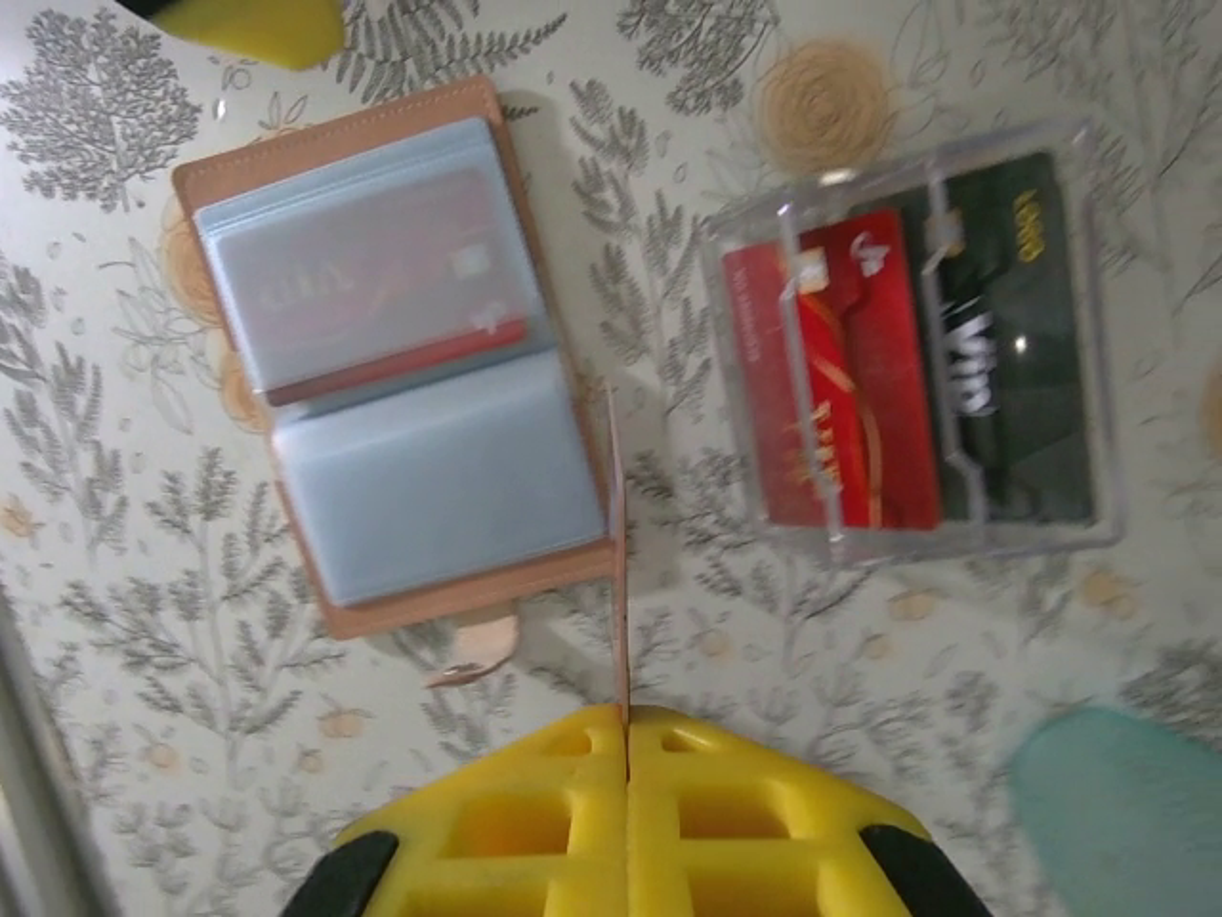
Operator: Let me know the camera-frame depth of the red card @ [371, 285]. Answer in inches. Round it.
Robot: 9 in
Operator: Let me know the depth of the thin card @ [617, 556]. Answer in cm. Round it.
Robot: 24 cm
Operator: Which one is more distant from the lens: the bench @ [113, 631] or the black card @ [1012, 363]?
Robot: the bench
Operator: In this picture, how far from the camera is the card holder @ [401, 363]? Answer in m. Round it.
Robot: 0.23 m
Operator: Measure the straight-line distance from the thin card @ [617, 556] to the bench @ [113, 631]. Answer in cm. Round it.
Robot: 18 cm
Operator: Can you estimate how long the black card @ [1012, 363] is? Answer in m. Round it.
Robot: 0.09 m
